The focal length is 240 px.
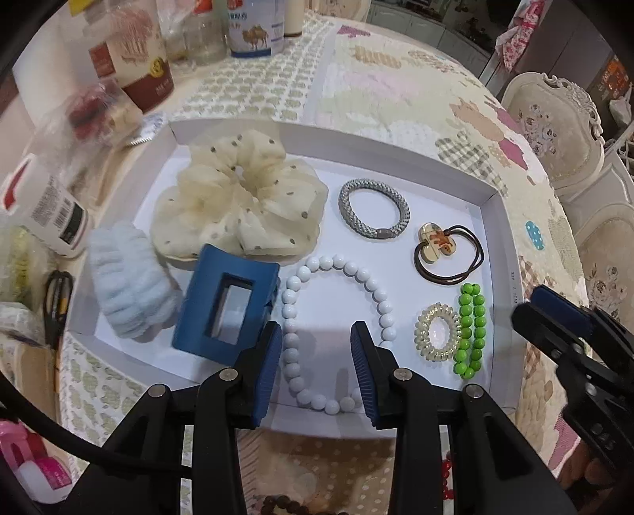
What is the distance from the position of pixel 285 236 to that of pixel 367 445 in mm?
153

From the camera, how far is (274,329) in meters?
0.112

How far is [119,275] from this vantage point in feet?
0.355

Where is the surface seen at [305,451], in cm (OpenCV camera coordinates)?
(-0.8, 12.3, 12.7)

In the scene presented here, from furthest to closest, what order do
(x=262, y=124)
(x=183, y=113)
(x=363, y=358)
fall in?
(x=183, y=113) → (x=262, y=124) → (x=363, y=358)

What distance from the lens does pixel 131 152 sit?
0.202 m

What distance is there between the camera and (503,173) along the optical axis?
254 mm

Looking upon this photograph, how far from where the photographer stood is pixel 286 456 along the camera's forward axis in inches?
4.91

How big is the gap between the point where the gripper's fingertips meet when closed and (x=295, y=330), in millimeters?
26

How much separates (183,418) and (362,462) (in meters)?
0.131

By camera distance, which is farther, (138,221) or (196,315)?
(138,221)

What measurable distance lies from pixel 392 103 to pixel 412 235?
0.213 meters

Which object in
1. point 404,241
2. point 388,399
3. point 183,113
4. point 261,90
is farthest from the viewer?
point 261,90

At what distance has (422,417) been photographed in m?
0.056

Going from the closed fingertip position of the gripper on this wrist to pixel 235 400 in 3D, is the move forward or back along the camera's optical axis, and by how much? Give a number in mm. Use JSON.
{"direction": "back", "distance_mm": 62}

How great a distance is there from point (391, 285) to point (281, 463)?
0.490ft

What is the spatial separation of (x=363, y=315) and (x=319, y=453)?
102mm

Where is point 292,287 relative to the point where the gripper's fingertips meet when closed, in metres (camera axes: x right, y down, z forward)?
(-0.016, -0.021, 0.030)

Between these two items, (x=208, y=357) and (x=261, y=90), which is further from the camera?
(x=261, y=90)

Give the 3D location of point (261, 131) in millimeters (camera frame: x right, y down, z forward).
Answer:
(-41, -100, 157)

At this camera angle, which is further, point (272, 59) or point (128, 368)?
point (272, 59)

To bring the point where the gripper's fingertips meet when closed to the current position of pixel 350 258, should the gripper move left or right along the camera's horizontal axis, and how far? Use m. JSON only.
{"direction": "right", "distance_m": 0.024}

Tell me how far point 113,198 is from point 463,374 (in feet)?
1.008

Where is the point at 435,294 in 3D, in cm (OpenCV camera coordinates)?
(9.2, 2.2, 17.3)

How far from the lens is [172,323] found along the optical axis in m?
0.143

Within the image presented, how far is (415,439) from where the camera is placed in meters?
0.049

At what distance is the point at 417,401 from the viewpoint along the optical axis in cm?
6.3
